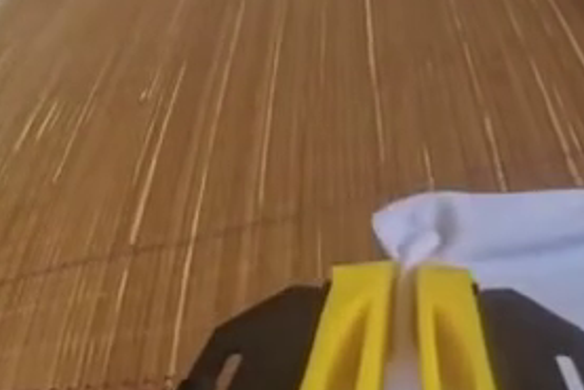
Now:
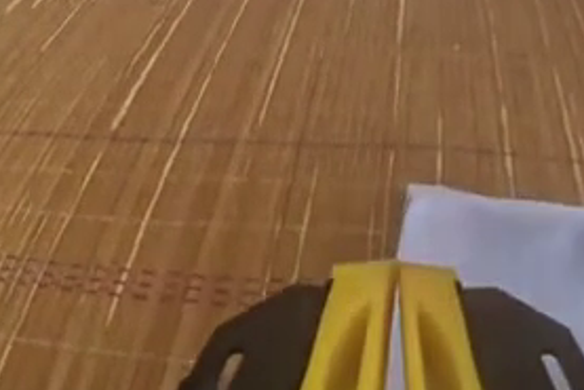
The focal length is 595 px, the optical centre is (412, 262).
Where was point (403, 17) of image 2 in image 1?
[374, 50]
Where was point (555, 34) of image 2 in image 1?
[526, 21]
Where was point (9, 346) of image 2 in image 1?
out of view
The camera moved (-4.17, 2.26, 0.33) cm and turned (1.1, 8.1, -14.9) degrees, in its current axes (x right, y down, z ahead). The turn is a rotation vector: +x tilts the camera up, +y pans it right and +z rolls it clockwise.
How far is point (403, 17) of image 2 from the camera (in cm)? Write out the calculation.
Same point in image 1: (374, 50)
Lens distortion: too large to triangulate
Depth ≈ 42.8 cm
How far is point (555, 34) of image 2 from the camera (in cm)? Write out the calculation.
Same point in image 1: (526, 21)
Lens distortion: too large to triangulate
Depth ≈ 42.6 cm
